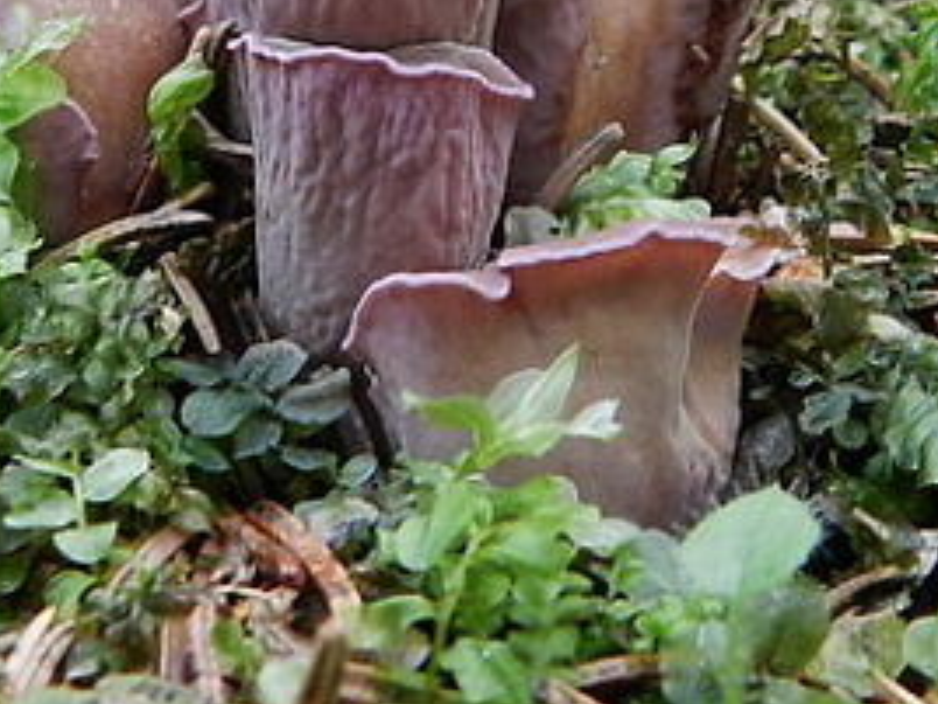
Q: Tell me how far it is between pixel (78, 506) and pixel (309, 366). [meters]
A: 0.042
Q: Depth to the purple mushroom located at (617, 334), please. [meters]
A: 0.282
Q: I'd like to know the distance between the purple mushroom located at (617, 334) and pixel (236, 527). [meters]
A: 0.051
